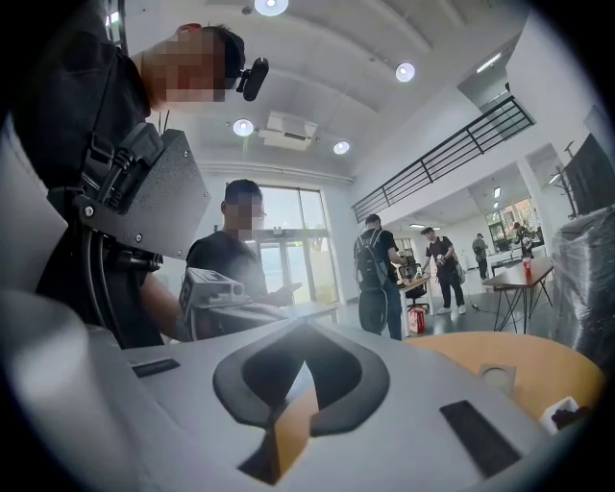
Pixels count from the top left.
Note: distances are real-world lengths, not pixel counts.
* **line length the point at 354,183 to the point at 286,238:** 5.0 m
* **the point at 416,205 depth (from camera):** 4.6 m
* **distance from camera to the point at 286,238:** 6.3 m
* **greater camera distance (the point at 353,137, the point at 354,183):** the point at 354,183
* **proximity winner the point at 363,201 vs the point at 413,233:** the point at 363,201
